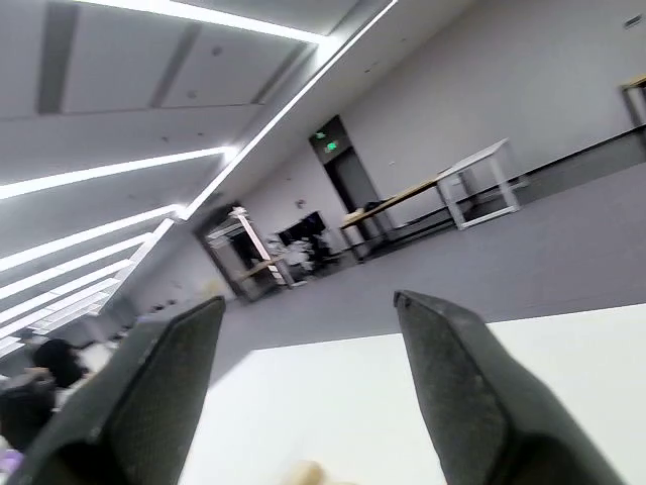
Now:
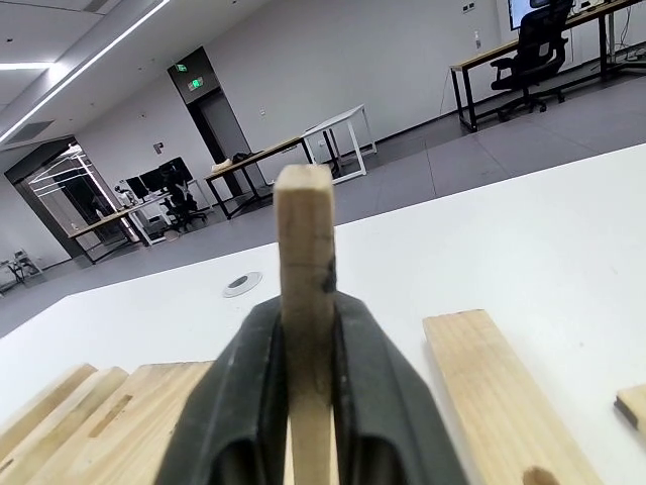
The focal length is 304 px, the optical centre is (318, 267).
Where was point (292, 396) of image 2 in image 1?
out of view
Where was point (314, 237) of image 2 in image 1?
moved
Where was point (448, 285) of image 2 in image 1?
out of view
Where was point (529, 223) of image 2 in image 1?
out of view
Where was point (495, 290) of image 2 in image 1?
out of view
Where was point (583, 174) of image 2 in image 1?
out of view
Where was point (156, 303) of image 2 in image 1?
[337, 382]
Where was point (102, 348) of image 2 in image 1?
[294, 428]
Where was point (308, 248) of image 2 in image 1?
out of view
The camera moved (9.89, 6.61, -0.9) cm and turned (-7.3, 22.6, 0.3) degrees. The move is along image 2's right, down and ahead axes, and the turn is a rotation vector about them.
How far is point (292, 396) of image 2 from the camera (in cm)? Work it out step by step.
Match in image 1: out of view, so can't triangulate
Estimated depth ≈ 8.0 cm
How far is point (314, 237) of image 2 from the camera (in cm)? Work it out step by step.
Match in image 1: it moved, so can't triangulate
Estimated depth ≈ 6.7 cm
